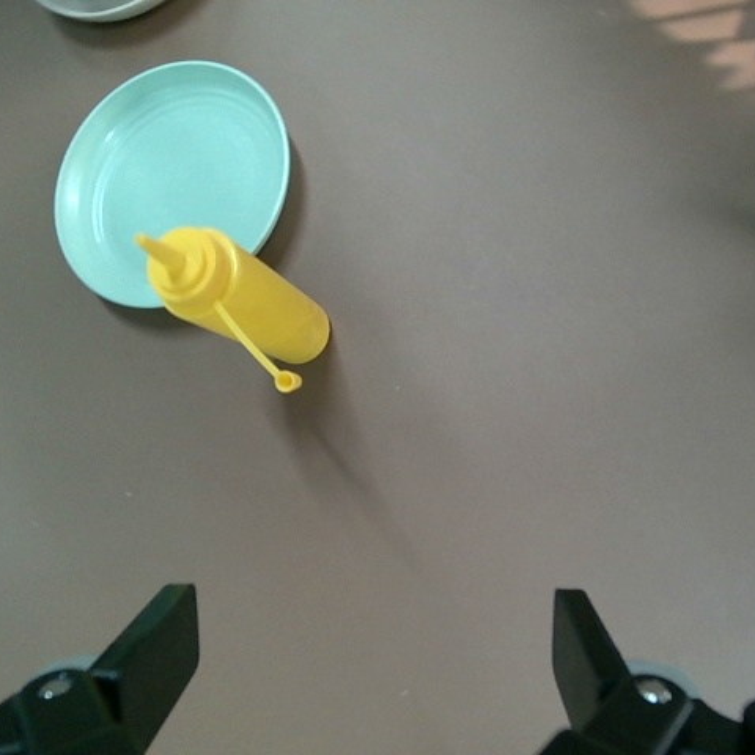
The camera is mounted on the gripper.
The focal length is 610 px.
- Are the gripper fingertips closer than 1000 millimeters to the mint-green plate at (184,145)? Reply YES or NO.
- YES
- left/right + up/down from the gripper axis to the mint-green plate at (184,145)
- left: 173 millimeters; up: 208 millimeters
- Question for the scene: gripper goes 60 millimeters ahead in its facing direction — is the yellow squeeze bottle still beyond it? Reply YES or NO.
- YES
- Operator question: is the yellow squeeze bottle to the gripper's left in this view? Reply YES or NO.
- YES
